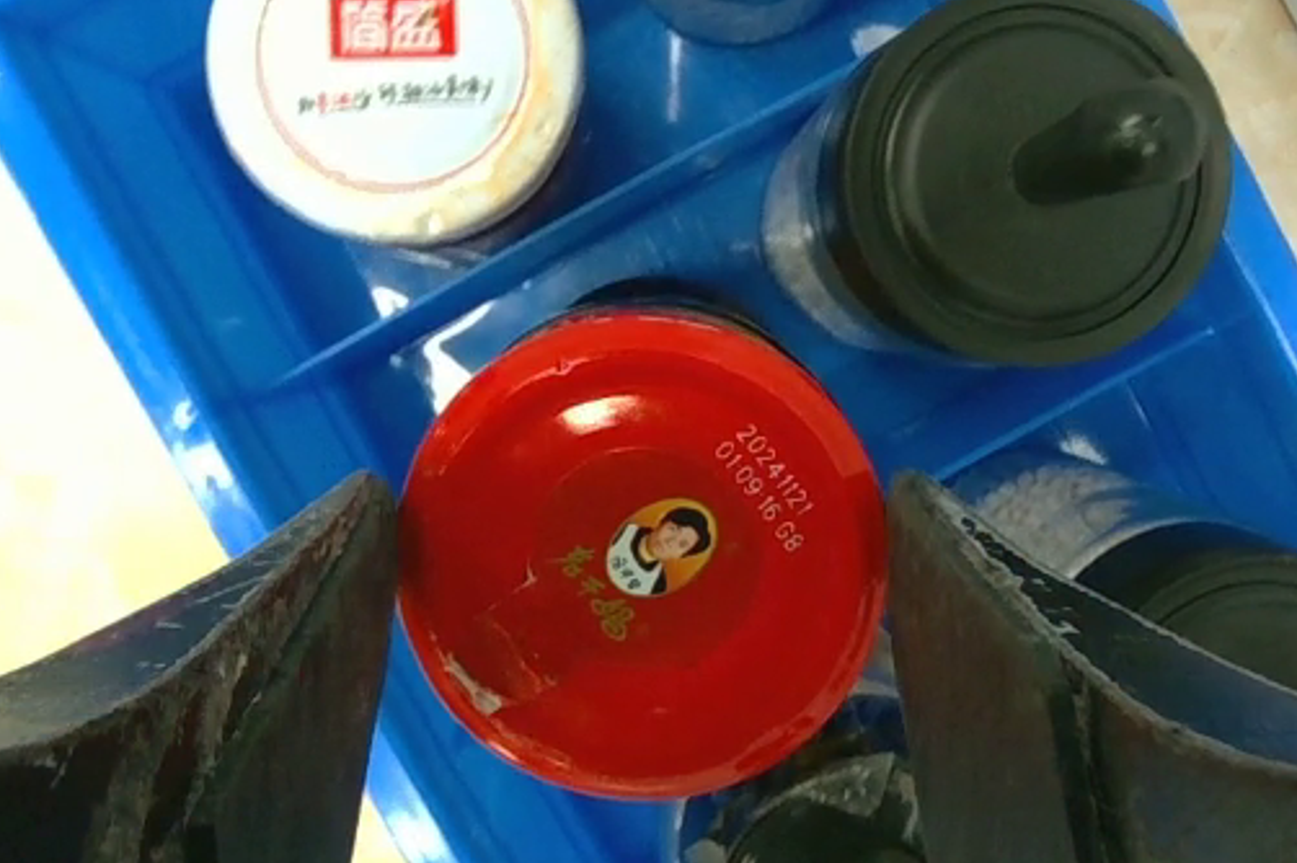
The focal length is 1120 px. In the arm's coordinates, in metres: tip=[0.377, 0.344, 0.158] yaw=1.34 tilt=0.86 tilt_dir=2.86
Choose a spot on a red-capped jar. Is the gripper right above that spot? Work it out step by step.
Red-capped jar: pixel (642, 494)
Where the gripper would land: (647, 502)
Gap right in the picture ≈ 0.000 m
Gap up in the picture ≈ 0.002 m
Picture right, in the arm's axes = (cos(yaw), sin(yaw)) = (cos(1.34), sin(1.34)) = (0.229, 0.973)
Picture up, in the arm's axes = (-sin(yaw), cos(yaw)) = (-0.973, 0.229)
Move = gap right · picture right + gap up · picture up = 0.000 · (0.229, 0.973) + 0.002 · (-0.973, 0.229) = (-0.002, 0.000) m
Target = tip + move = (0.377, 0.344) + (-0.002, 0.000) = (0.375, 0.344) m
Length of the move = √((-0.002)² + 0.000²) = 0.002 m
Lined up (within 0.02 m)? 0.002 < 0.02, so yes
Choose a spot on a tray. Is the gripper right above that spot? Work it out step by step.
Tray: pixel (254, 316)
Where the gripper would land: (647, 502)
Gap right in the picture ≈ -0.081 m
Gap up in the picture ≈ 0.026 m
Picture right, in the arm's axes = (cos(yaw), sin(yaw)) = (cos(1.34), sin(1.34)) = (0.229, 0.973)
Picture up, in the arm's axes = (-sin(yaw), cos(yaw)) = (-0.973, 0.229)
Move = gap right · picture right + gap up · picture up = -0.081 · (0.229, 0.973) + 0.026 · (-0.973, 0.229) = (-0.044, -0.073) m
Target = tip + move = (0.377, 0.344) + (-0.044, -0.073) = (0.333, 0.271) m
Length of the move = √((-0.044)² + (-0.073)²) = 0.085 m
Lined up (within 0.02 m)? 0.085 ≥ 0.02, so no
